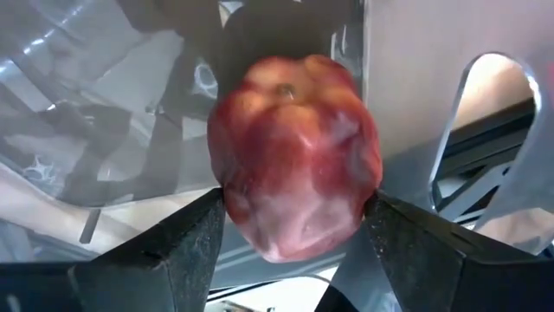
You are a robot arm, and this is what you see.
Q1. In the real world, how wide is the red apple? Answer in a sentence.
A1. From the image, the width of the red apple is estimated at 2.2 inches.

